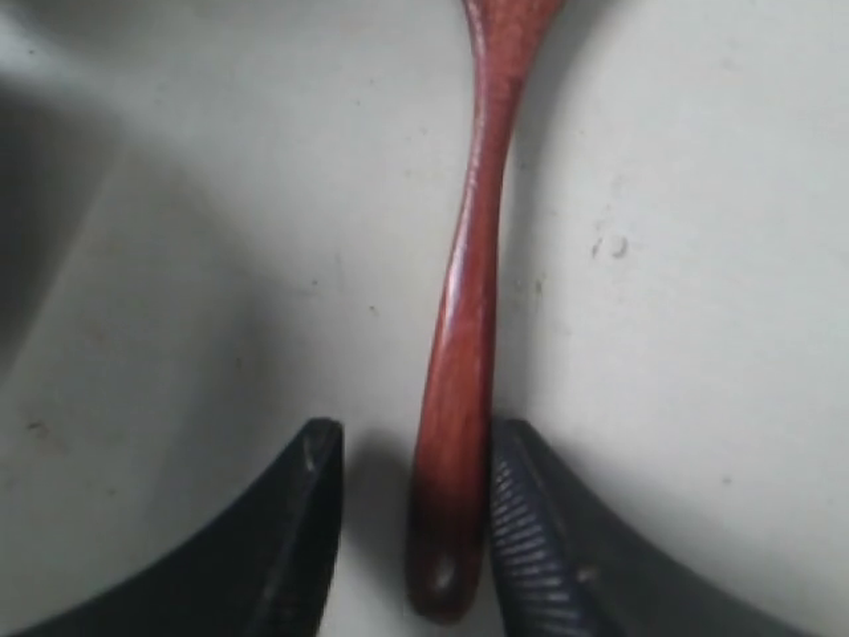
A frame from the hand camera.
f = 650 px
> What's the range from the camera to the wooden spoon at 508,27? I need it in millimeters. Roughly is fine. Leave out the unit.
128
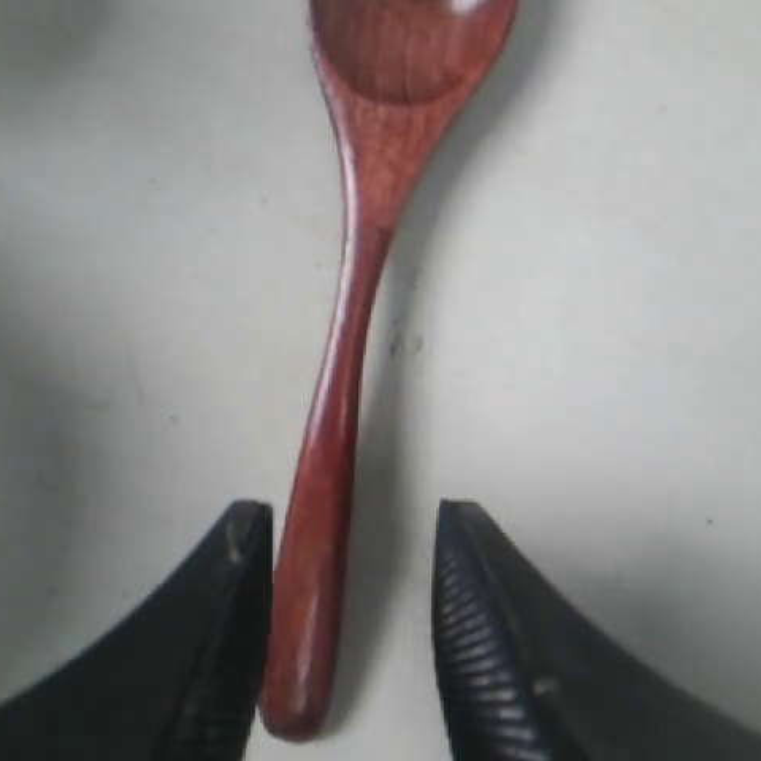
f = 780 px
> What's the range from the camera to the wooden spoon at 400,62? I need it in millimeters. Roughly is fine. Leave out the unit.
143
